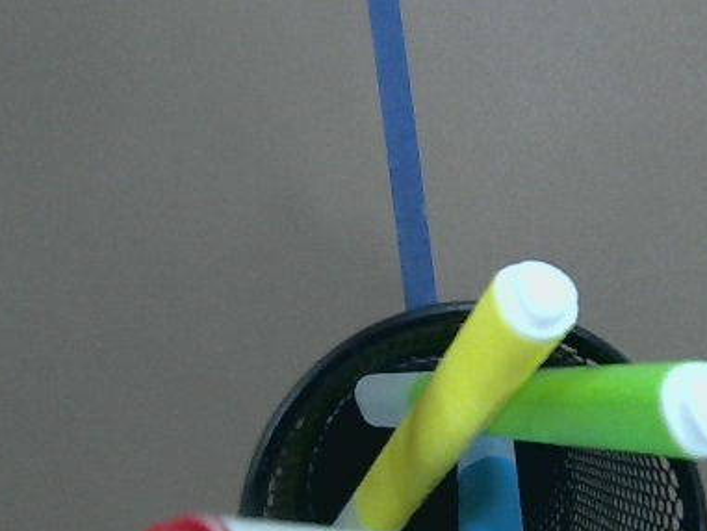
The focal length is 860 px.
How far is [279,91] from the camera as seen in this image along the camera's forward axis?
0.893ft

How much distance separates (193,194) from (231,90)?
0.113 feet

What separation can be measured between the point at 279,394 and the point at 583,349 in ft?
0.362

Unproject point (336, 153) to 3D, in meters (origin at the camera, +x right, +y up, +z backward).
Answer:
(-0.005, 0.035, -0.269)

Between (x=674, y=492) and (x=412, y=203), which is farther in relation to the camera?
(x=412, y=203)

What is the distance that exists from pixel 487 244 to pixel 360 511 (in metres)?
0.113

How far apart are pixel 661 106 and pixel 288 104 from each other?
4.65 inches

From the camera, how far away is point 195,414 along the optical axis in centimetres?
25.7

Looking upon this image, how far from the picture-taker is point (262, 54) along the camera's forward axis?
27.4 cm

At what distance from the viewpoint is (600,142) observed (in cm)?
26.8

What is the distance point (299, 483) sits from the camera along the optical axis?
0.222 metres

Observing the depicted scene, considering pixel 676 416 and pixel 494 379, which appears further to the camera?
pixel 494 379

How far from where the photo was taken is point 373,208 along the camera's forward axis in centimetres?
26.6

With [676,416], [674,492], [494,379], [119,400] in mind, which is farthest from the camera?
[119,400]

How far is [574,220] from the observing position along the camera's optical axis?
265 millimetres

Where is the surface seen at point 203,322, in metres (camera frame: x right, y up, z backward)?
(-0.045, -0.017, -0.261)

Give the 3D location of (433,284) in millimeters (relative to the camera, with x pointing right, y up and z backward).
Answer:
(25, -6, -262)

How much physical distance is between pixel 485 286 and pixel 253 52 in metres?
0.102

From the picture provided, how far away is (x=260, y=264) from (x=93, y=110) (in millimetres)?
69

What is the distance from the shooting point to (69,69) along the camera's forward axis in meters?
0.274

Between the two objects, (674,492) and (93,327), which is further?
(93,327)

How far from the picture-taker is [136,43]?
0.275m

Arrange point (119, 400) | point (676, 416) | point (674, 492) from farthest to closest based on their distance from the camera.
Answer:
point (119, 400) > point (674, 492) > point (676, 416)
